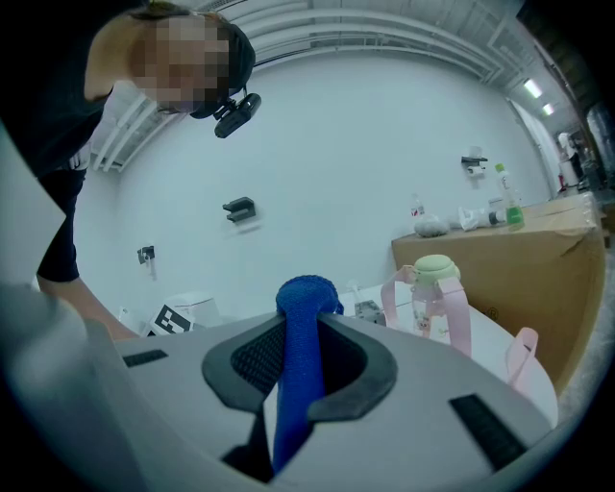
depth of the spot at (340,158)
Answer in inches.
32.4 in from the camera.
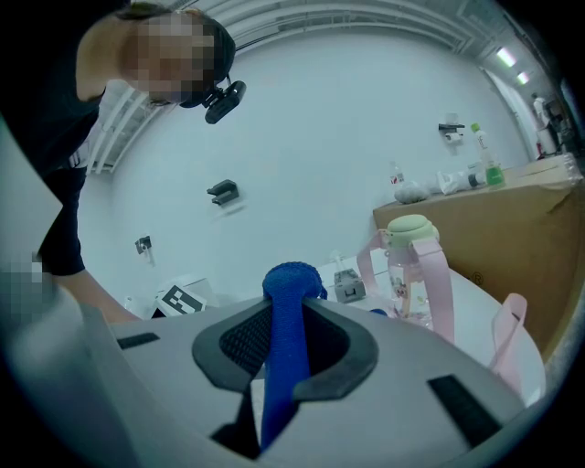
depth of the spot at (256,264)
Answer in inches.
34.3 in from the camera.
